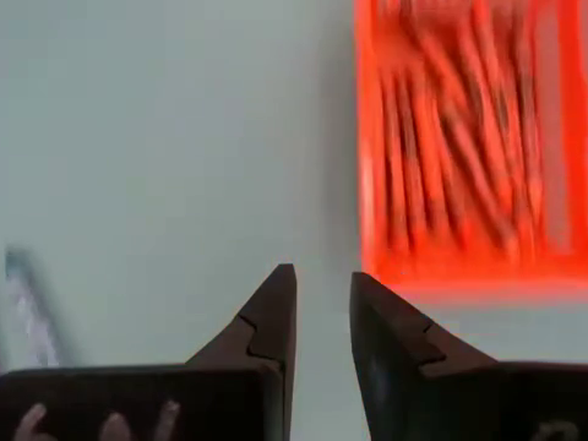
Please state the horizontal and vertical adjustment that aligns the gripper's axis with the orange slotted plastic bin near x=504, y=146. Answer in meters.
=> Right by 0.098 meters; up by 0.021 meters
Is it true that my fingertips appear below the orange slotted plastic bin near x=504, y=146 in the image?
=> Yes
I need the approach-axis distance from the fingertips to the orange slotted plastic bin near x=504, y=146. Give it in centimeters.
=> About 10.7 centimeters
